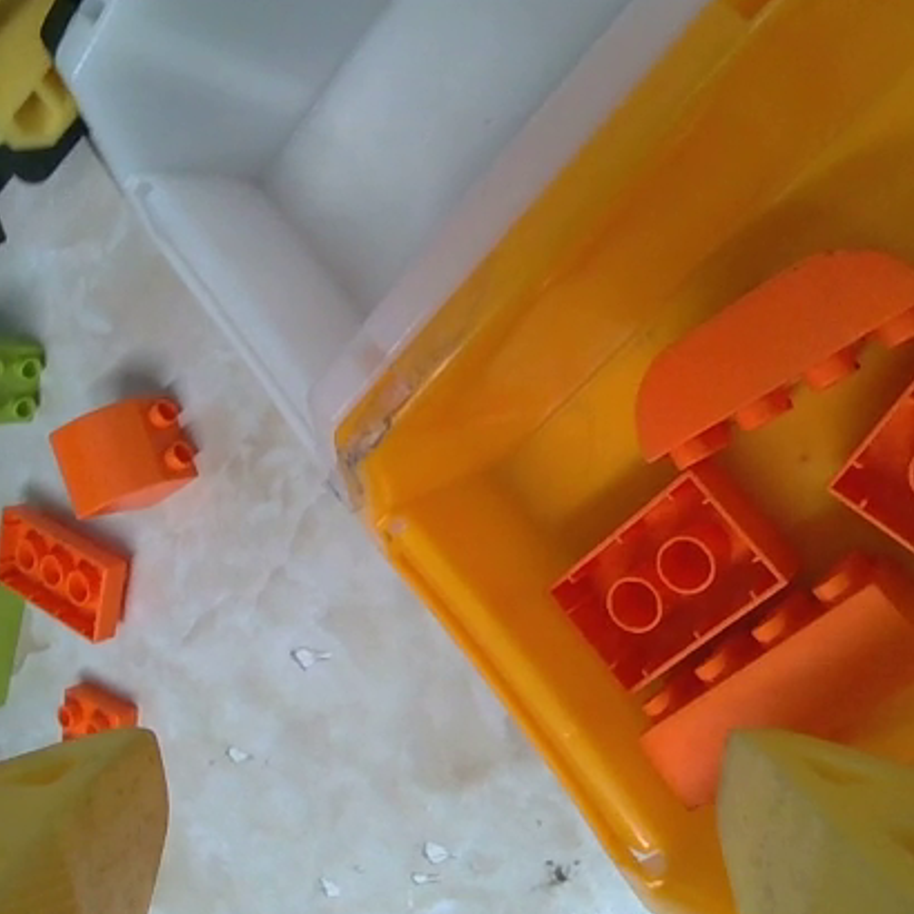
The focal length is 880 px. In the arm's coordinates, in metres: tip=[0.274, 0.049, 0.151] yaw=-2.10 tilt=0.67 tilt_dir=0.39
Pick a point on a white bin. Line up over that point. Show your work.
White bin: pixel (371, 141)
Going straight down, the gripper lands at: (726, 567)
Offset right in the image: about -0.108 m
Offset up in the image: about 0.113 m
Image right, in the arm's axes = (cos(yaw), sin(yaw)) = (cos(-2.10), sin(-2.10)) = (-0.505, -0.863)
Image up, in the arm's axes = (-sin(yaw), cos(yaw)) = (0.863, -0.505)
Move = offset right * image right + offset up * image up = -0.108 * (-0.505, -0.863) + 0.113 * (0.863, -0.505) = (0.152, 0.036) m
New position = tip + move = (0.274, 0.049) + (0.152, 0.036) = (0.426, 0.085) m
Length of the move = sqrt(0.152^2 + 0.036^2) = 0.156 m
Already lined up (within 0.02 m)? 0.156 >= 0.02, so no
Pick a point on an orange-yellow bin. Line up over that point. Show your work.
Orange-yellow bin: pixel (883, 94)
Going straight down, the gripper lands at: (726, 567)
Offset right in the image: about 0.028 m
Offset up in the image: about 0.104 m
Image right, in the arm's axes = (cos(yaw), sin(yaw)) = (cos(-2.10), sin(-2.10)) = (-0.505, -0.863)
Image up, in the arm's axes = (-sin(yaw), cos(yaw)) = (0.863, -0.505)
Move = offset right * image right + offset up * image up = 0.028 * (-0.505, -0.863) + 0.104 * (0.863, -0.505) = (0.076, -0.077) m
New position = tip + move = (0.274, 0.049) + (0.076, -0.077) = (0.350, -0.028) m
Length of the move = sqrt(0.076^2 + (-0.077)^2) = 0.108 m
Already lined up (within 0.02 m)? 0.108 >= 0.02, so no
